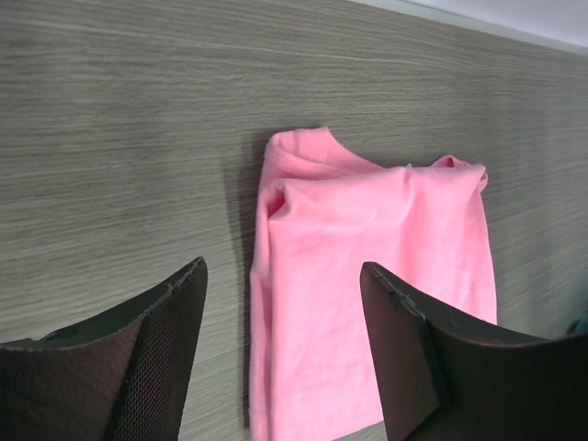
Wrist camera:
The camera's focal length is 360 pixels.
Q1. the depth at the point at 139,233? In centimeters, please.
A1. That's 20.3 cm.

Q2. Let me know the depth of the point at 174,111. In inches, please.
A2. About 8.1 in.

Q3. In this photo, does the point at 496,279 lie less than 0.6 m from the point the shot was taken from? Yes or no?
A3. yes

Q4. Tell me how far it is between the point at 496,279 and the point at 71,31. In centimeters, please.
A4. I'd say 45.6 cm.

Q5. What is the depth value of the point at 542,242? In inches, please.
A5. It's about 18.9 in away.

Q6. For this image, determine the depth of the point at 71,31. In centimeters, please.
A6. Depth: 17.6 cm.

